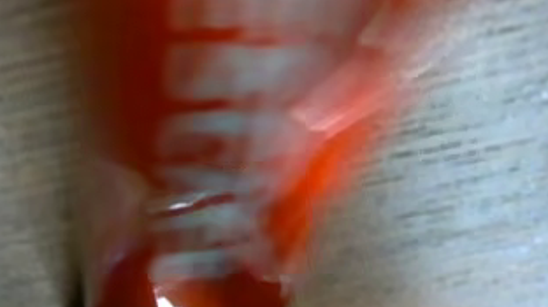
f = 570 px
| closer one (point (x=448, y=249), point (x=30, y=149)) | Point (x=30, y=149). |
| point (x=332, y=58) → point (x=448, y=249) length | 45 millimetres. |
| point (x=536, y=162) distance to camera | 84 millimetres. |
| point (x=415, y=78) camera depth | 67 millimetres. |
| point (x=329, y=92) z-depth | 67 millimetres. |
| measured depth of point (x=332, y=58) | 64 millimetres. |
| spatial distance point (x=415, y=78) to point (x=260, y=128) | 18 millimetres. |
| point (x=30, y=149) → point (x=329, y=92) length | 35 millimetres. |
